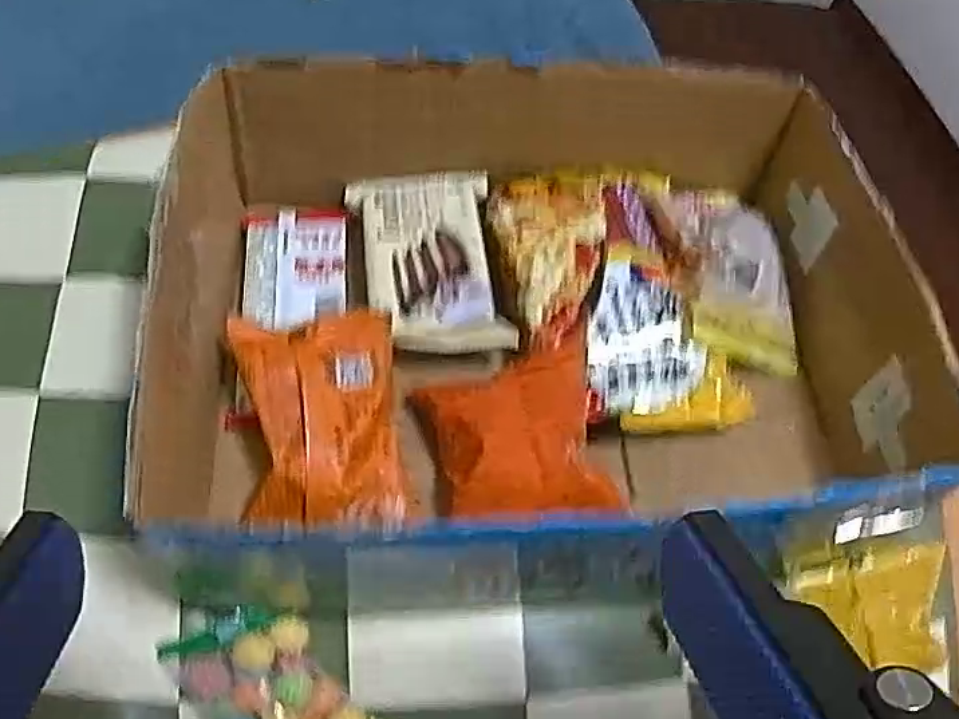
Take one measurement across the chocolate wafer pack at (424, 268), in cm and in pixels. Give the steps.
Physical size ~ 6.3 cm
Edge pixels: (363, 279), (487, 257)
Size in the image = sqrt((487 - 363)**2 + (279 - 257)**2) = 126 px
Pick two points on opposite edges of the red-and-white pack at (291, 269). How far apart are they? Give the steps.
Physical size ~ 5.4 cm
Edge pixels: (243, 269), (346, 269)
Size in the image = 346 - 243 = 103 px
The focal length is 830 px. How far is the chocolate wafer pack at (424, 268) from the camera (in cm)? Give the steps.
Distance = focal length * physical size / size in the image = 830 * 6.3 / 126 = 41.5 cm
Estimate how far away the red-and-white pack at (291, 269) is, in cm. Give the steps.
Distance = focal length * physical size / size in the image = 830 * 5.4 / 103 = 43.5 cm
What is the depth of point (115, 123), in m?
0.977
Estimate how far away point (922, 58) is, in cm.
173.6
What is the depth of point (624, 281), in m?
0.392
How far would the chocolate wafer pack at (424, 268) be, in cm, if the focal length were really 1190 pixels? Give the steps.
Distance = focal length * physical size / size in the image = 1190 * 6.3 / 126 = 59.5 cm
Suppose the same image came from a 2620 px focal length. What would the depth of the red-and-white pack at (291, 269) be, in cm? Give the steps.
Distance = focal length * physical size / size in the image = 2620 * 5.4 / 103 = 137.4 cm
